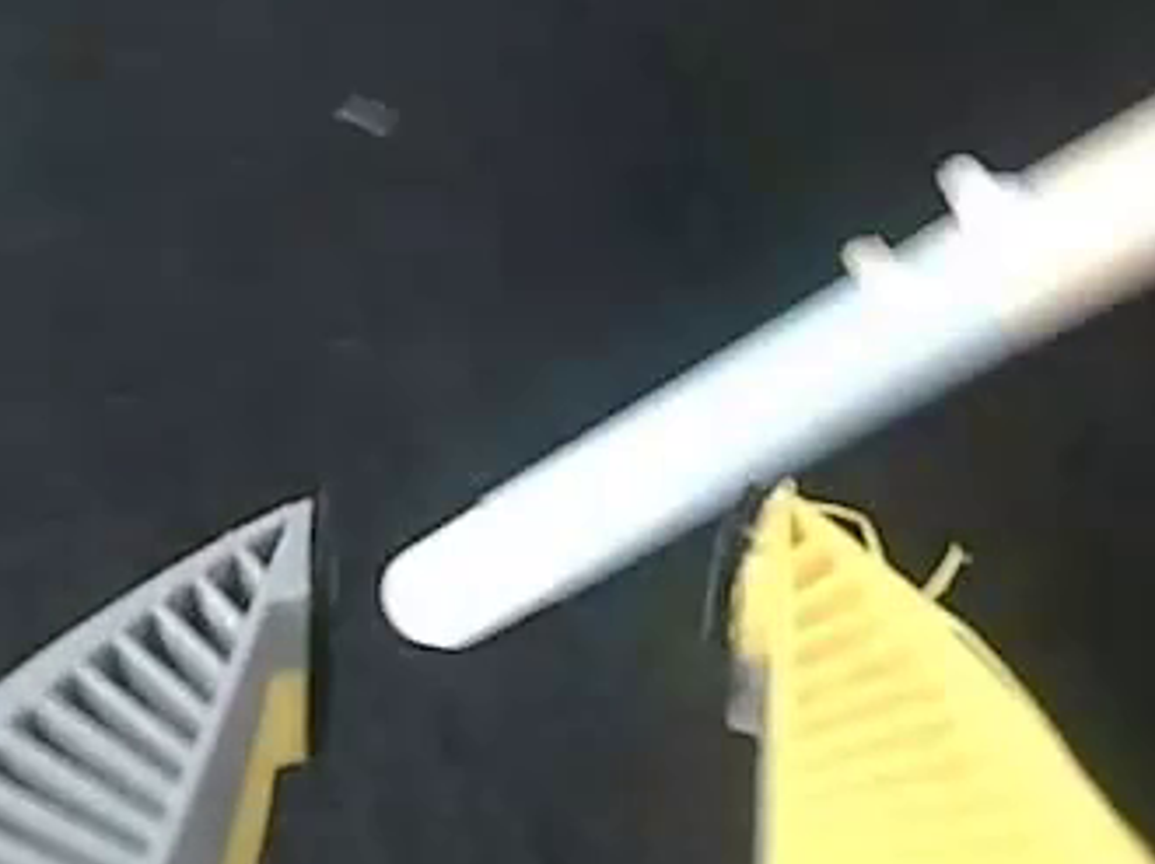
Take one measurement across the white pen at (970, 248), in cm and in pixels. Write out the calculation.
Actual size ≈ 2.0 cm
Edges: (939, 188), (1021, 346)
Apparent size = √((1021 - 939)² + (346 - 188)²) = 178 px
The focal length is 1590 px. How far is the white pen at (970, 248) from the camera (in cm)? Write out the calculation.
Distance = focal length · actual size / apparent size = 1590 · 2.0 / 178 = 17.9 cm
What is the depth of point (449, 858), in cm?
18.0
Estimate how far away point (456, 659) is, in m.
0.183
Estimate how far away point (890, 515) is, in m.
0.177
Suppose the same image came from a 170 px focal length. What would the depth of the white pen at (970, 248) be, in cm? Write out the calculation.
Distance = focal length · actual size / apparent size = 170 · 2.0 / 178 = 1.9 cm
